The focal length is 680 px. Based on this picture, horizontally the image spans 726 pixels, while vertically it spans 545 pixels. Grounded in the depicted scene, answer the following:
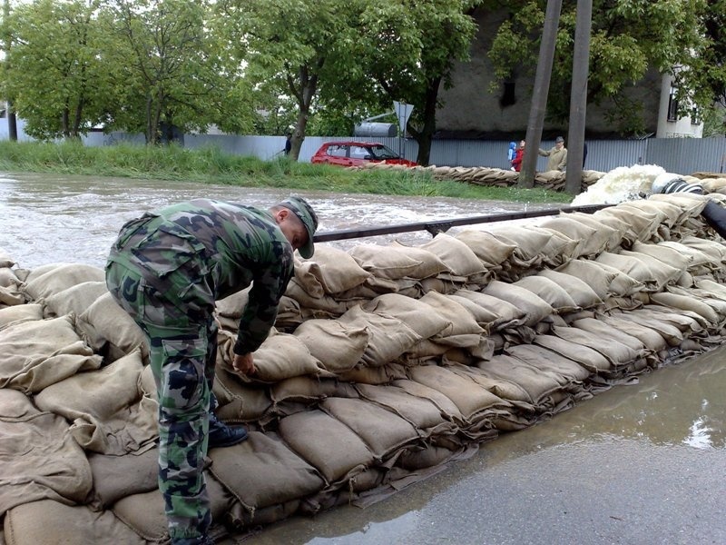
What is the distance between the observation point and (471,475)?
3.07 m

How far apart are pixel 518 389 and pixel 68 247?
3627mm

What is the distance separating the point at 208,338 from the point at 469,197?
949 cm

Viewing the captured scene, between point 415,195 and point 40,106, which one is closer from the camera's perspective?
point 415,195

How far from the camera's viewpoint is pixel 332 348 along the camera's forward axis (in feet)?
10.6

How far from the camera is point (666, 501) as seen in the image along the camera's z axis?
2871 millimetres

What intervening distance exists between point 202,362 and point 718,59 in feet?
71.6

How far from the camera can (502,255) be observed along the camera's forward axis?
462cm

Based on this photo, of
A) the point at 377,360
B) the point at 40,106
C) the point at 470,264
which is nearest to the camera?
the point at 377,360

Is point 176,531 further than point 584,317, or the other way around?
point 584,317

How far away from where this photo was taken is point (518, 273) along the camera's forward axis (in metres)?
4.87

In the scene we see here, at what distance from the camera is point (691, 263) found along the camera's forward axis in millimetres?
5820

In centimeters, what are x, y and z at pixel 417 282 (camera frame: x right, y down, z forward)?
(33, 6, 417)

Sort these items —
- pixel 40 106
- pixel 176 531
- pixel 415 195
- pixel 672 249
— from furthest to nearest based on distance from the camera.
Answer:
1. pixel 40 106
2. pixel 415 195
3. pixel 672 249
4. pixel 176 531

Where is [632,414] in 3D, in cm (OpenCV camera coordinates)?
(151, 80, 383)

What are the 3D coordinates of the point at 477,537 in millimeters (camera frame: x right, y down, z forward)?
(433, 997, 2580)

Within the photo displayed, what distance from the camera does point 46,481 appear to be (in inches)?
88.5

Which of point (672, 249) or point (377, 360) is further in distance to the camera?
point (672, 249)

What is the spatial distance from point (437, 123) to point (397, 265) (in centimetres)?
2214

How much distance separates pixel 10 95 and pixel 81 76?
138 inches

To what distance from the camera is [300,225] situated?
8.51 feet

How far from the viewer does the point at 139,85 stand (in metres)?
22.6

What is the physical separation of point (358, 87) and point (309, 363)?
60.4 feet
